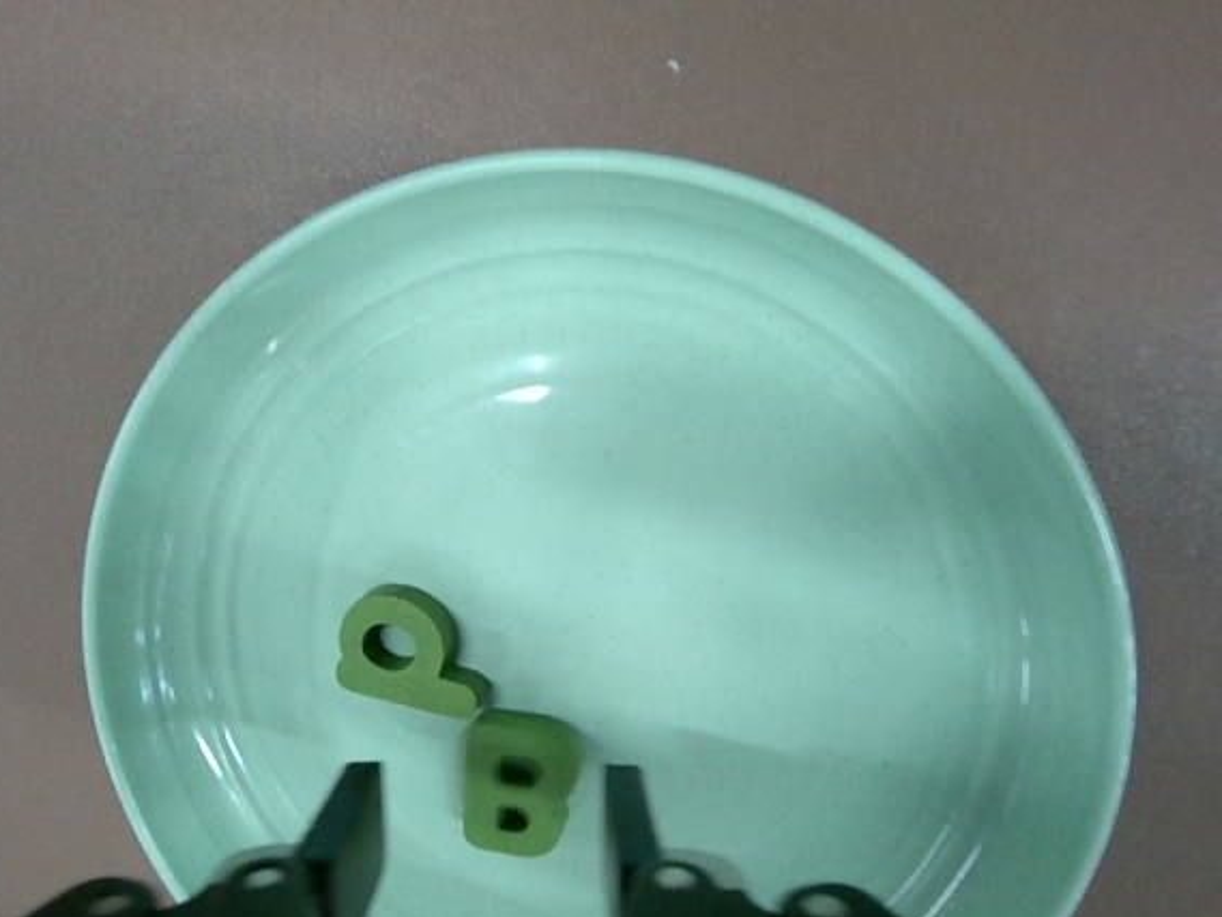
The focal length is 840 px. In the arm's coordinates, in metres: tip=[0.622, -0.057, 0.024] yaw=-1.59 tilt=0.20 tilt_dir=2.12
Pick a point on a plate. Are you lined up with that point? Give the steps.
Plate: pixel (707, 430)
Going straight down, the gripper lands at: (507, 795)
Offset right in the picture ≈ 0.040 m
Offset up in the picture ≈ 0.079 m
Picture right, in the arm's axes = (cos(yaw), sin(yaw)) = (cos(-1.59), sin(-1.59)) = (-0.019, -1.000)
Picture up, in the arm's axes = (-sin(yaw), cos(yaw)) = (1.000, -0.019)
Move = offset right × picture right + offset up × picture up = 0.040 × (-0.019, -1.000) + 0.079 × (1.000, -0.019) = (0.078, -0.042) m
Goal = tip + move = (0.622, -0.057) + (0.078, -0.042) = (0.700, -0.099) m
Distance to move = √(0.078² + (-0.042)²) = 0.089 m
Lined up (within 0.02 m)? 0.089 ≥ 0.02, so no
